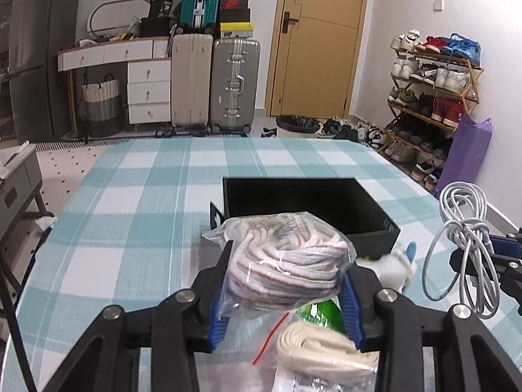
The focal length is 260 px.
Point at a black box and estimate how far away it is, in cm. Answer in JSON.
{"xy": [338, 201], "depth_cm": 34.6}
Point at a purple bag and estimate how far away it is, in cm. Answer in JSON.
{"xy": [468, 148], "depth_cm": 114.6}
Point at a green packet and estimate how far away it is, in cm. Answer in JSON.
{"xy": [325, 314], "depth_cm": 20.9}
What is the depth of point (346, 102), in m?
2.64
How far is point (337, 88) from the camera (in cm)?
253.4
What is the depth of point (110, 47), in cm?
131.9
